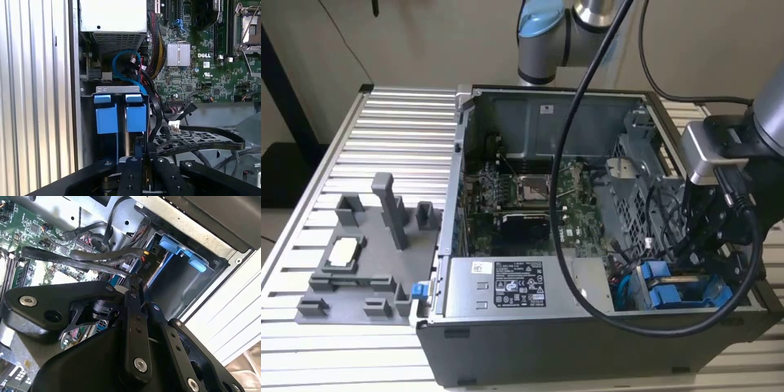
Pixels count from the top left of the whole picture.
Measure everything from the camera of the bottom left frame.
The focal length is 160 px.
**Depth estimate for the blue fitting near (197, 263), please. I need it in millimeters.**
144

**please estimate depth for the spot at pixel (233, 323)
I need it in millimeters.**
361

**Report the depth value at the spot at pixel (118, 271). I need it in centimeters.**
15.4

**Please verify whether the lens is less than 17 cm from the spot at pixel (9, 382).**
nope

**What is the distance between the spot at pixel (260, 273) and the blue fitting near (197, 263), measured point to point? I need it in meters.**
0.248

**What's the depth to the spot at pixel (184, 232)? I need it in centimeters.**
12.4

